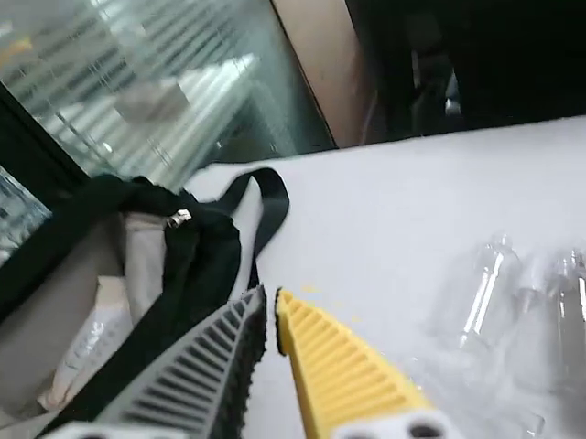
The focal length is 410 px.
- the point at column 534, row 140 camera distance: 50.3 cm.
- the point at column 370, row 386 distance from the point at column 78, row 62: 76.6 cm.
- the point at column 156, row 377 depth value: 8.8 cm.
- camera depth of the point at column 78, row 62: 68.8 cm.
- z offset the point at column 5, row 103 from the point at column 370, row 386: 49.0 cm.
